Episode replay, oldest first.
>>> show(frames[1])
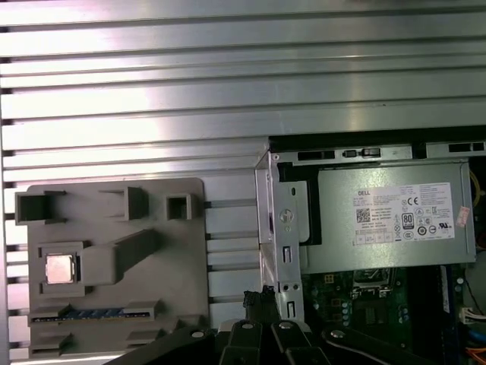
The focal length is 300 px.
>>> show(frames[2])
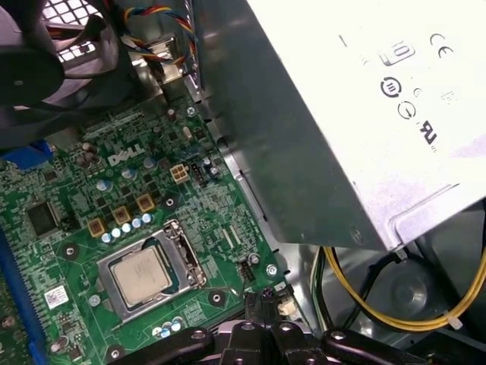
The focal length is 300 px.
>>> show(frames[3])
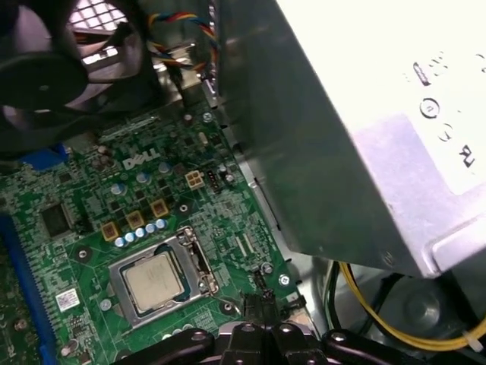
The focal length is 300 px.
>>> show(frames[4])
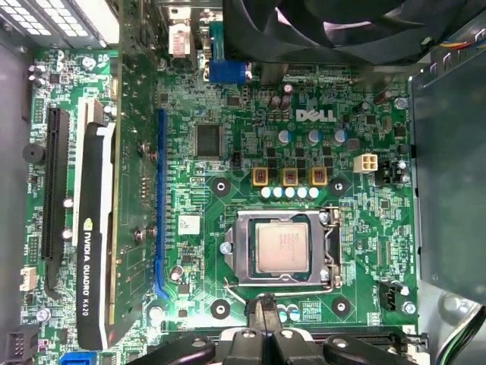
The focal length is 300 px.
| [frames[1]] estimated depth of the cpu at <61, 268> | 35.4 centimeters. |
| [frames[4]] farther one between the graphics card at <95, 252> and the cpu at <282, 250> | The cpu. |
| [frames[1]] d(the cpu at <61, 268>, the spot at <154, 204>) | 13.1 centimeters. |
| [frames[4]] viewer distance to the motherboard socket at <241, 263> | 18.4 centimeters. |
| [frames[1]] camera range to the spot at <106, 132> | 38.2 centimeters. |
